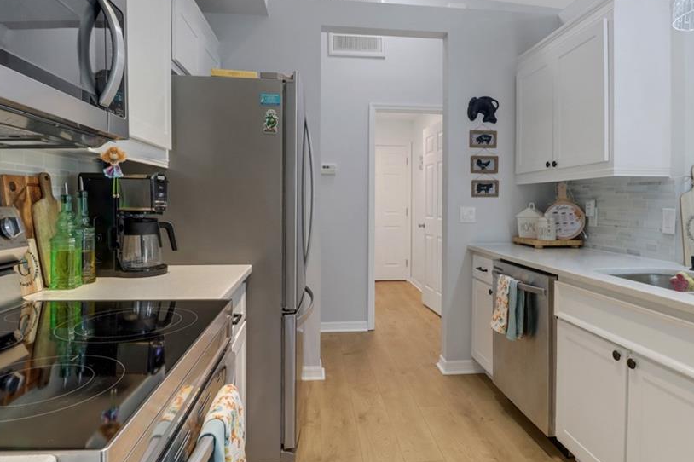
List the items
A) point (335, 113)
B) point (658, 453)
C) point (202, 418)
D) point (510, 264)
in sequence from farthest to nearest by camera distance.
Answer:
1. point (335, 113)
2. point (510, 264)
3. point (658, 453)
4. point (202, 418)

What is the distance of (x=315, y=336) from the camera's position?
2.94m

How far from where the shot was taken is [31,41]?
0.85 meters

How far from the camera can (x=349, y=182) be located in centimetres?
417

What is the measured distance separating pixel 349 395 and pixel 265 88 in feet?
6.14

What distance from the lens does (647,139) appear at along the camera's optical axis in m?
2.05

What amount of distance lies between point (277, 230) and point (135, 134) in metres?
0.69

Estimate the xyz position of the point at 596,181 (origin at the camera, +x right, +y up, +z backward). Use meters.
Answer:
(1.60, 0.32, -2.68)

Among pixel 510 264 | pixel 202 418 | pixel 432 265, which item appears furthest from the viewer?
pixel 432 265

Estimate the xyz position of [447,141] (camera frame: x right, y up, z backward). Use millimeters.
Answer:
(712, 637, -3013)

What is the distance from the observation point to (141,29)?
61.3 inches

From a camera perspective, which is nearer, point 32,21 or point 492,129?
point 32,21

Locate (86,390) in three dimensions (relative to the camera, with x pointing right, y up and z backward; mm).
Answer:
(-408, -251, -718)

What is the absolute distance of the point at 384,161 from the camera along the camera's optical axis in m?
6.50

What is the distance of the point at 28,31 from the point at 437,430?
229cm

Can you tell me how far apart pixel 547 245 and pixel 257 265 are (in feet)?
6.01

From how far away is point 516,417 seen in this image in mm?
2397

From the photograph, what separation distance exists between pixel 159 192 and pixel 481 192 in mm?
2116

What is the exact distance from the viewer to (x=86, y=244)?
1.59 metres

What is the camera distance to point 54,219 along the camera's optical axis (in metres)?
1.50

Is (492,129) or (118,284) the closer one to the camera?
(118,284)

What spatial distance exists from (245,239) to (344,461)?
113 centimetres

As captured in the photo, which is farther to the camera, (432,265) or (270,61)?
(432,265)
